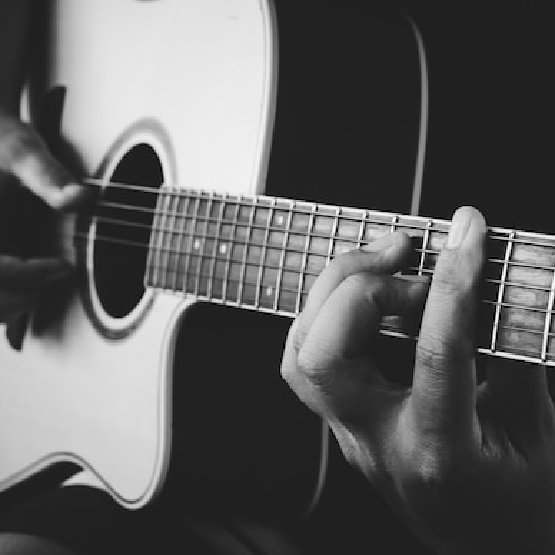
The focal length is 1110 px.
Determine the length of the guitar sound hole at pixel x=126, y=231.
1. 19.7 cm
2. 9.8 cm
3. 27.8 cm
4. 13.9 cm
2
